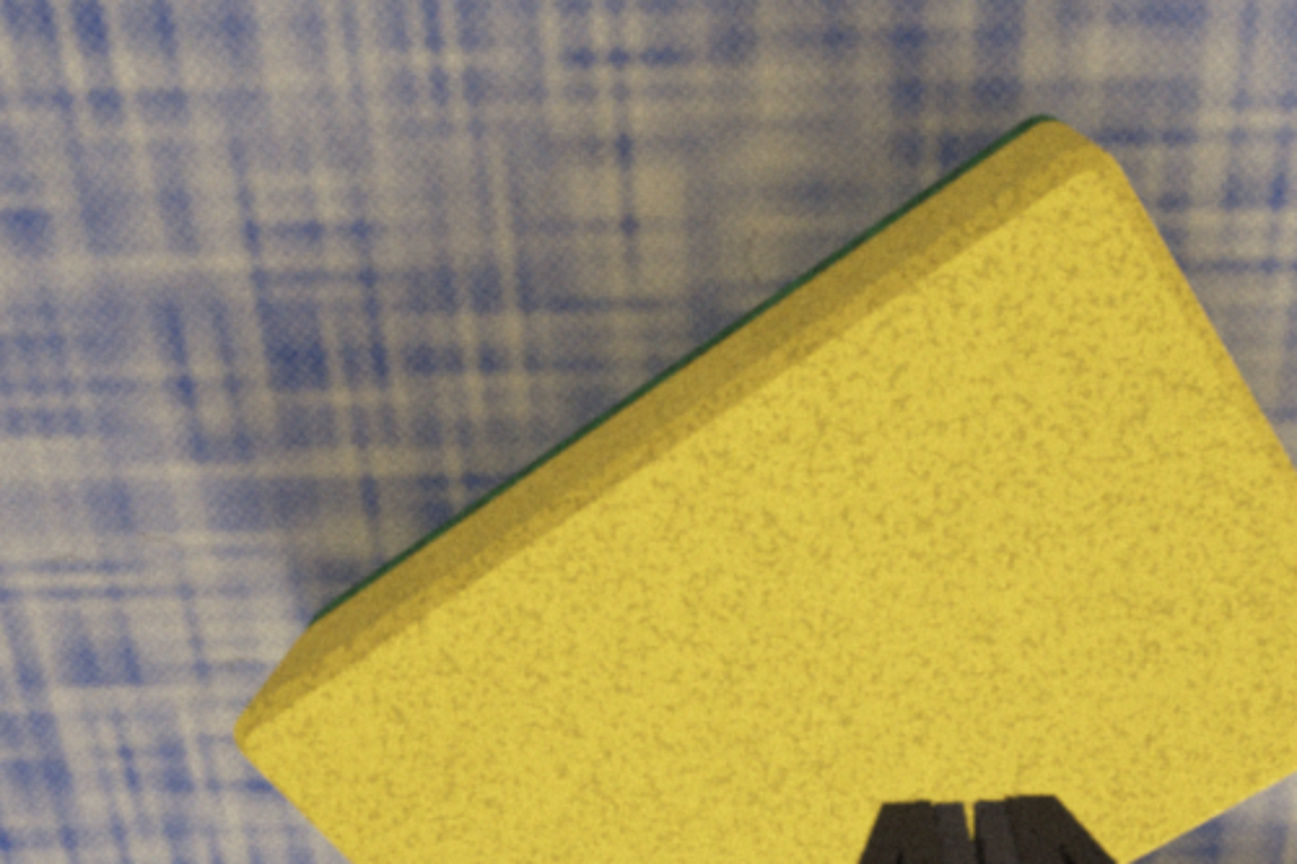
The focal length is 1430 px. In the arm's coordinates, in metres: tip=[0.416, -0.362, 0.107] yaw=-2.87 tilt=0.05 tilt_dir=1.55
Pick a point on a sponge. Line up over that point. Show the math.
Sponge: at (831, 626)
Spot straight below the gripper: (924, 588)
Error right in the image ≈ -0.010 m
Error up in the image ≈ -0.003 m
Image right, in the arm's axes = (cos(yaw), sin(yaw)) = (cos(-2.87), sin(-2.87)) = (-0.963, -0.268)
Image up, in the arm's axes = (-sin(yaw), cos(yaw)) = (0.268, -0.963)
Move = error right * image right + error up * image up = -0.010 * (-0.963, -0.268) + (-0.003) * (0.268, -0.963) = (0.009, 0.006) m
Target = tip + move = (0.416, -0.362) + (0.009, 0.006) = (0.425, -0.356) m
Distance to move = sqrt(0.009^2 + 0.006^2) = 0.011 m
Lined up to begin with (within 0.02 m)? 0.011 < 0.02, so yes
